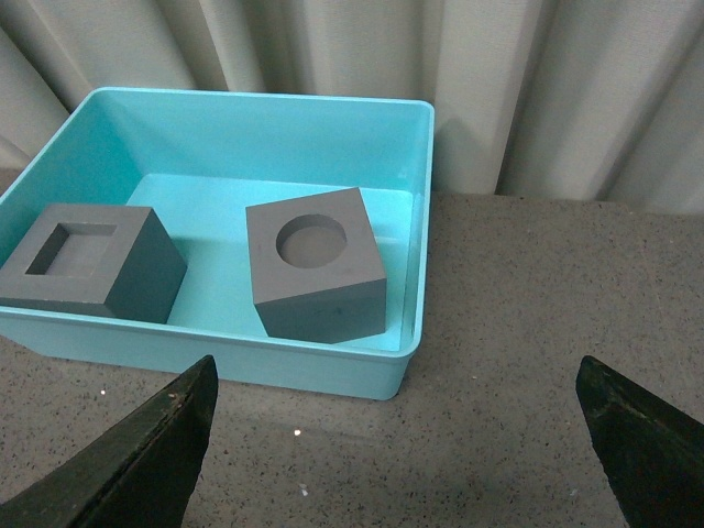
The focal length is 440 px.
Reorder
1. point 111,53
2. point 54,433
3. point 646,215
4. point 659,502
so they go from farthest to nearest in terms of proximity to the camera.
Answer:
point 646,215, point 111,53, point 54,433, point 659,502

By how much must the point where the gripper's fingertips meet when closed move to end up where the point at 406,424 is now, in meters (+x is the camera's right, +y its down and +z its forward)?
(0.031, 0.089, 0.213)

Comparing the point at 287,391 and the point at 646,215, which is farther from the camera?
the point at 646,215

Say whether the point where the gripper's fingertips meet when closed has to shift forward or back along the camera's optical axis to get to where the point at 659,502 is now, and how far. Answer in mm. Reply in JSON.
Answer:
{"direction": "back", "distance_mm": 24}

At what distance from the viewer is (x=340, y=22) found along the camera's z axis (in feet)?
1.133

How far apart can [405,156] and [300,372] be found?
0.234 meters

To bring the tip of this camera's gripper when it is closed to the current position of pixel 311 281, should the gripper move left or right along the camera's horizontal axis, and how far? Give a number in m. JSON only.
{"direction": "left", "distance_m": 0.035}

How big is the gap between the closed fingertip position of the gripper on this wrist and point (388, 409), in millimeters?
235

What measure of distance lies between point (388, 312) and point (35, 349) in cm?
27.8

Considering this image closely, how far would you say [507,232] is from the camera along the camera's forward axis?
415mm

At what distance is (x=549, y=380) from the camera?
328 millimetres

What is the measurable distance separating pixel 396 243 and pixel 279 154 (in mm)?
148

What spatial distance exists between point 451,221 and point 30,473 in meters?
0.394

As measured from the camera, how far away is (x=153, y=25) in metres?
0.361

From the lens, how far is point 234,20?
0.351 meters

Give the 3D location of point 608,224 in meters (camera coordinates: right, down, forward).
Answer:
(0.245, -0.042, 0.415)

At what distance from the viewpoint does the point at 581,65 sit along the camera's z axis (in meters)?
0.358

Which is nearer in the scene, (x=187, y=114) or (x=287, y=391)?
(x=287, y=391)

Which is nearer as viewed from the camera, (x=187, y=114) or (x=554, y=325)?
(x=554, y=325)

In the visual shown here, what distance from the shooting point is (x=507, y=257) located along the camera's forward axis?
0.398 metres

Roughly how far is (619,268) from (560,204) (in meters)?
0.086

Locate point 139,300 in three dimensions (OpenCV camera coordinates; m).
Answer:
(-0.160, 0.024, 0.327)

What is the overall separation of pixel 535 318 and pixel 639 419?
297mm

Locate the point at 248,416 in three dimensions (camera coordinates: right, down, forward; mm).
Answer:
(-77, 109, 322)

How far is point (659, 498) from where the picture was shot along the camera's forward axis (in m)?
0.077

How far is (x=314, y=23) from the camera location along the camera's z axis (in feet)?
1.150

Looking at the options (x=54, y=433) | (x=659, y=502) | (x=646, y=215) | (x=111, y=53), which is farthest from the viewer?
(x=646, y=215)
